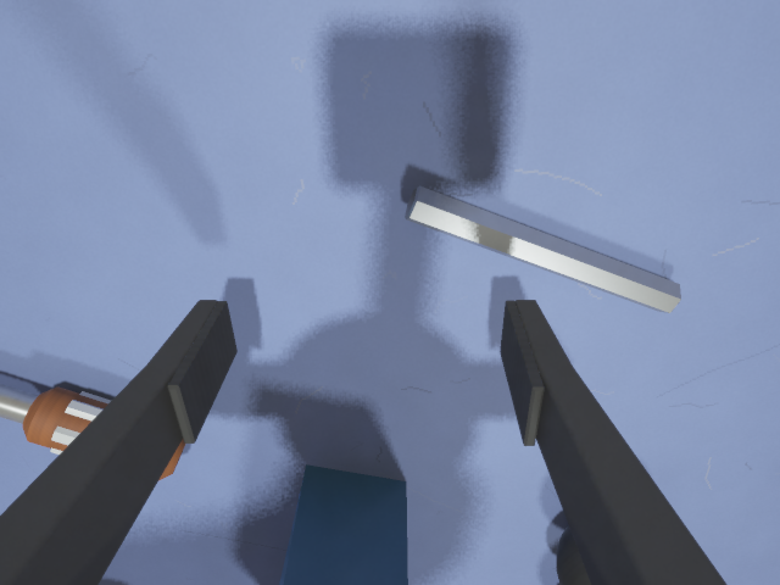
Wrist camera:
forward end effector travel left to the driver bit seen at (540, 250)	16 mm.
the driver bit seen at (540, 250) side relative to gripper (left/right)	Right.
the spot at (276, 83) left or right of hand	Left.
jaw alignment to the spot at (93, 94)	Left: 64 mm, then up: 49 mm.
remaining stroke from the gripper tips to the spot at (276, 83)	22 mm.
